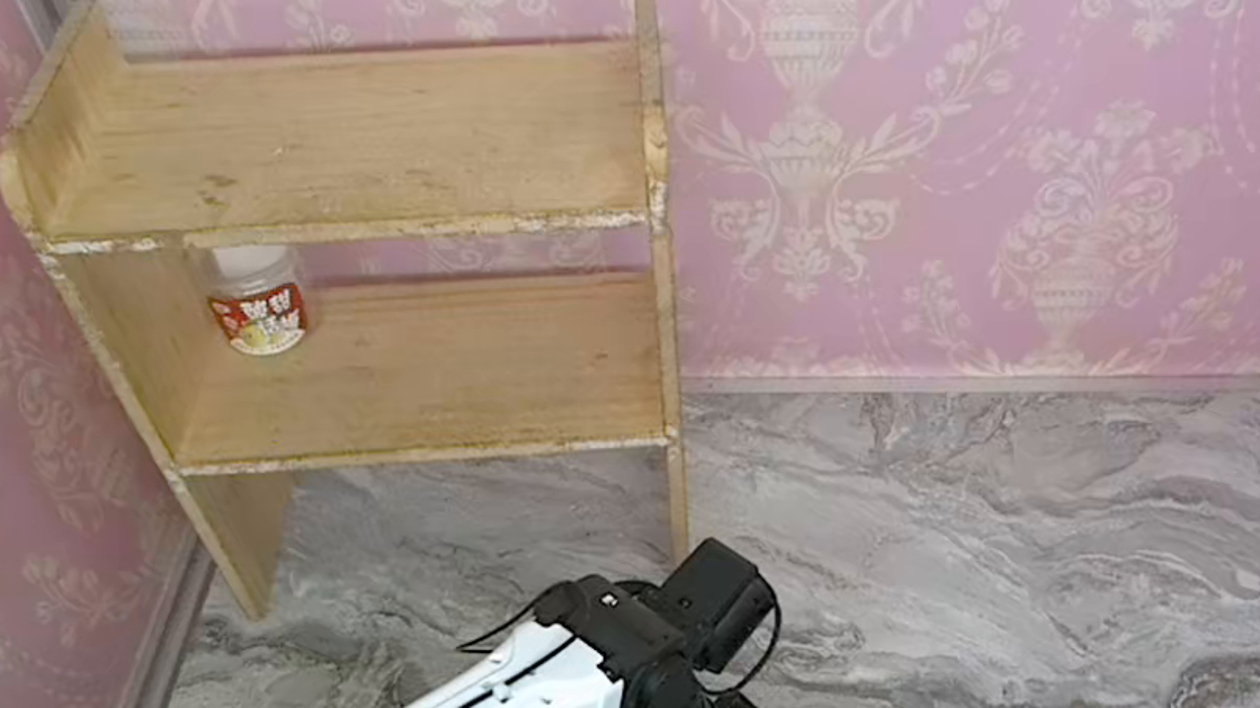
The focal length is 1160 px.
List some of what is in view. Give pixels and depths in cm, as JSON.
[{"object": "wooden two-tier shelf", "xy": [386, 373], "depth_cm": 95.5}]
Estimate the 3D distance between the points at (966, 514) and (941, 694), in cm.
21.0
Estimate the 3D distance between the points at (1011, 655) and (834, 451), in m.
0.285
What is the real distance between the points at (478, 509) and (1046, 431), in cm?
58.1
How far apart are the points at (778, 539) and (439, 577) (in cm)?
31.8
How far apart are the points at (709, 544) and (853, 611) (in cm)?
38.6
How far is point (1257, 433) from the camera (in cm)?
120.1
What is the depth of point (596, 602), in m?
0.620
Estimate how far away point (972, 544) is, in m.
1.104
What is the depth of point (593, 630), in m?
0.599
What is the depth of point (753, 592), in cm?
70.2
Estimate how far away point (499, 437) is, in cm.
90.5
